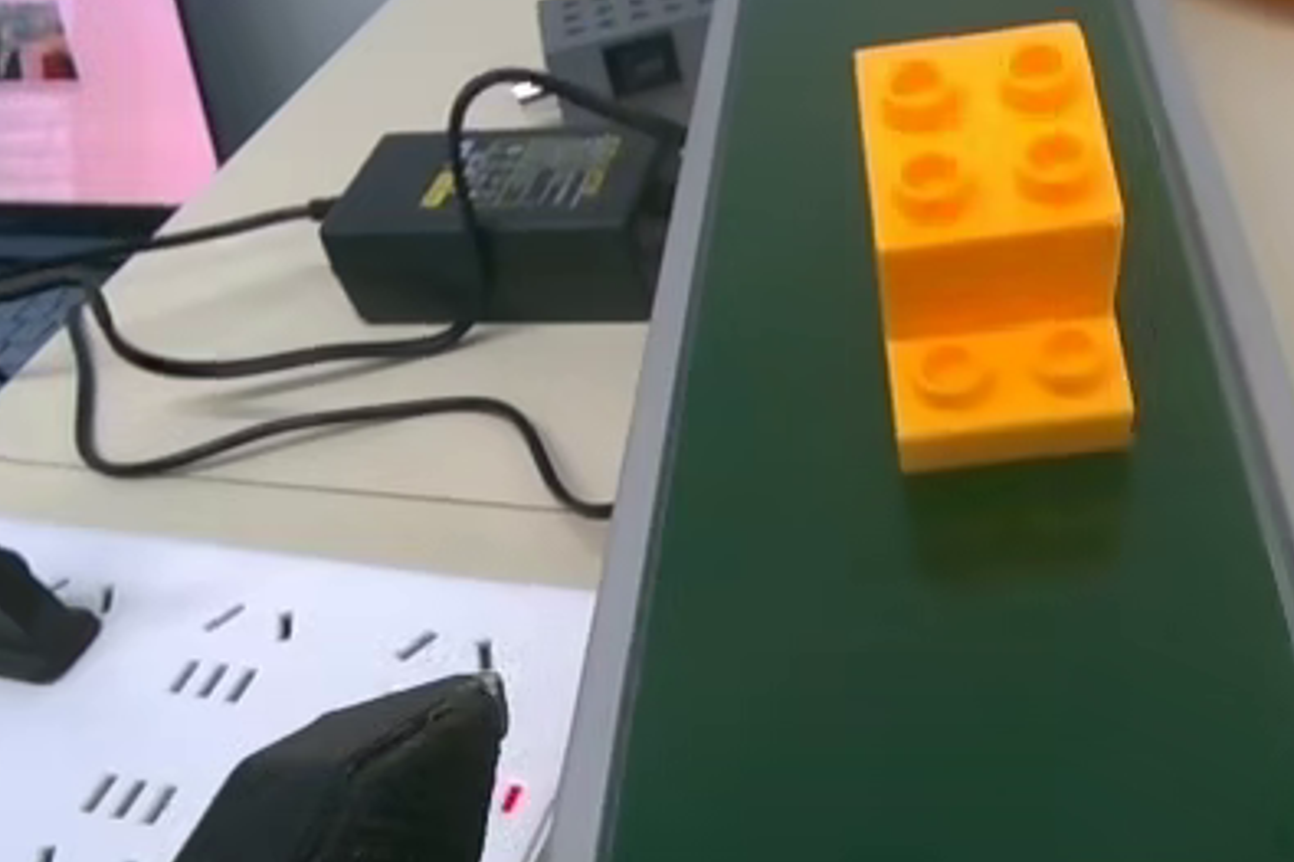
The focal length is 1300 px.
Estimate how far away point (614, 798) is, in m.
0.150
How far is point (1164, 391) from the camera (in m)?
0.189
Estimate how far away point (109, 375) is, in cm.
36.3
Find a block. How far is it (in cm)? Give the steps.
Pixel: (1036, 391)
Edges: (891, 406), (1126, 379)
Size in the image = √((1126 − 891)² + (406 − 379)²) = 237 px
True size ≈ 3.2 cm
Depth = focal length × true size / size in the image = 1300 × 3.2 / 237 = 17.6 cm
